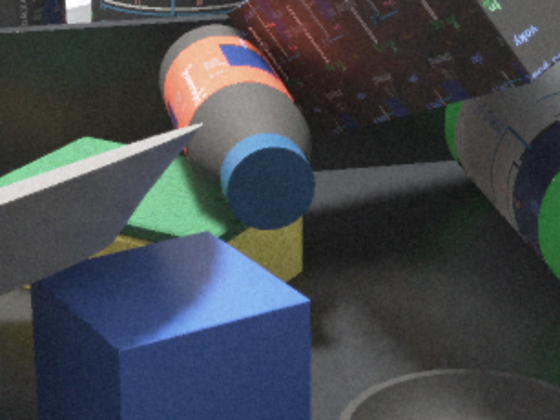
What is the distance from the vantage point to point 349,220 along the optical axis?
69.6 cm

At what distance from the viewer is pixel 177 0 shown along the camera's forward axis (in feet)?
2.366

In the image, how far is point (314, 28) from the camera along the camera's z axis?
1.929ft

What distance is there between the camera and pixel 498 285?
0.636 m

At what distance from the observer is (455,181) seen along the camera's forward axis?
73.6 centimetres

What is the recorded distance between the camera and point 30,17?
2.483 feet

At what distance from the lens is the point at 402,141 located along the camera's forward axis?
29.59 inches
